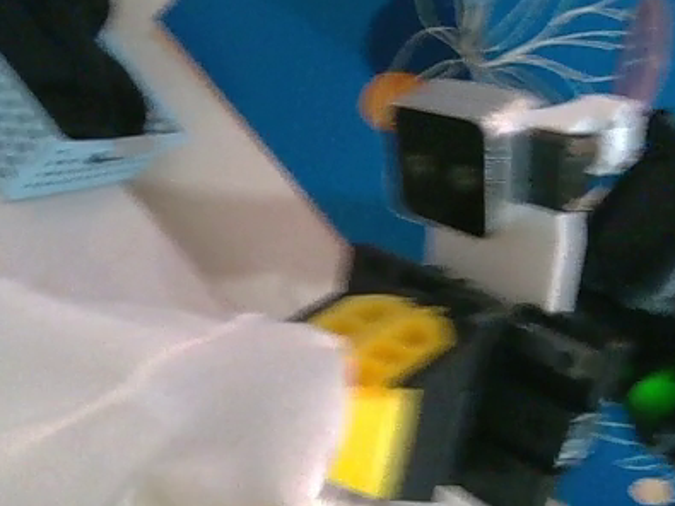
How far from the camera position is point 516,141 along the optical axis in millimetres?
197

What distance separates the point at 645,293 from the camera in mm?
261

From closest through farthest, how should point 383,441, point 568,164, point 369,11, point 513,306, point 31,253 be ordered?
point 383,441 < point 568,164 < point 513,306 < point 31,253 < point 369,11

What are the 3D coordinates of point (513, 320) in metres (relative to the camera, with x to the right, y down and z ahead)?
(0.055, 0.022, 0.216)

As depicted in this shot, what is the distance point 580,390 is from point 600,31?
505 mm

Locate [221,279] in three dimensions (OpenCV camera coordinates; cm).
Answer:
(-13.1, 3.0, 75.0)

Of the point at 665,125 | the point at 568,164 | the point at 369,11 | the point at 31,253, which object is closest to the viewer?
the point at 568,164

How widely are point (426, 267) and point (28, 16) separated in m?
0.486

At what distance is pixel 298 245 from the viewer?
0.725 m

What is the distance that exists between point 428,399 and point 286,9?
0.560m

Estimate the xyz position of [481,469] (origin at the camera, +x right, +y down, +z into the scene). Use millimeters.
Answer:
(47, 71, 219)

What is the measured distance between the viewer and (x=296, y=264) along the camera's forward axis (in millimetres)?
730

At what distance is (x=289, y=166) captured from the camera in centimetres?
70.4

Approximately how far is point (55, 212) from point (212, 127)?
0.201 meters

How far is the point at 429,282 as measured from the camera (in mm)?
231

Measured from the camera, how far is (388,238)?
2.313 feet

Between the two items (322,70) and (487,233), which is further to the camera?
(322,70)

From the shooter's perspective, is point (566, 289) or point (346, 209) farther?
point (346, 209)

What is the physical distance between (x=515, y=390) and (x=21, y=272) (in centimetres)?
41.0

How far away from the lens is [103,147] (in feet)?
1.803

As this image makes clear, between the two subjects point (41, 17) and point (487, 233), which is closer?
point (487, 233)

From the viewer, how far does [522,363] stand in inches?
8.41

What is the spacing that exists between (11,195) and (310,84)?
30.6cm
